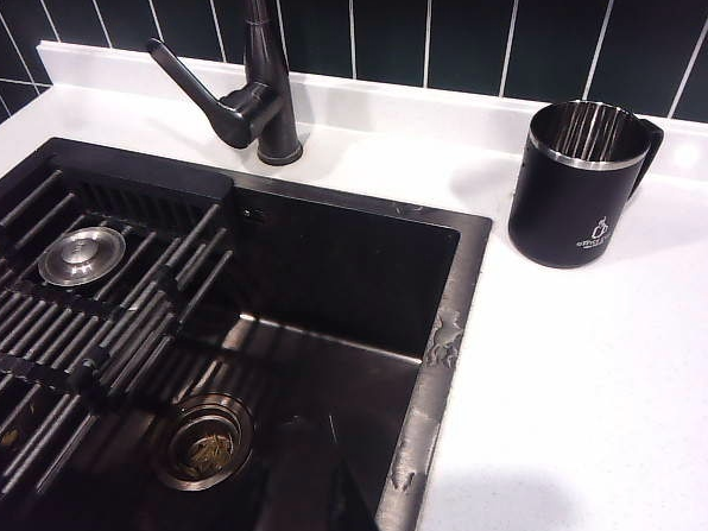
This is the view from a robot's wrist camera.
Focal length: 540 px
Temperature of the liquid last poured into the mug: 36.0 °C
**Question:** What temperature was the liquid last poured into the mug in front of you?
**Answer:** 36.0 °C

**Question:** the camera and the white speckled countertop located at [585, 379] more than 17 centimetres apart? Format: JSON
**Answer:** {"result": true}

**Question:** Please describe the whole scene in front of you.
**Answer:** I see a dark sink set into a white countertop, with a dark faucet behind it and dark tiles with light grout lines on the wall. A rack sits over the left part of the sink with a round metal piece resting on it, and some leafy debris lies in the drain. A black mug with a metal rim stands on the counter to the right.

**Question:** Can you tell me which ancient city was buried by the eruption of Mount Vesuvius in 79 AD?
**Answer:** Pompeii was buried by the eruption of Mount Vesuvius in 79 AD, along with nearby towns such as Herculaneum.

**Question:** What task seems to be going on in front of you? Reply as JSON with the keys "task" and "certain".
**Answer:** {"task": "possibly cleaning up at a kitchen sink", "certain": false}

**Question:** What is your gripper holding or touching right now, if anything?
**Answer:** My gripper doesn't appear to be holding anything that can be seen.

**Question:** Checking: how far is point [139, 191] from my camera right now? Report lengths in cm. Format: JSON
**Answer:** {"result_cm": 56.7}

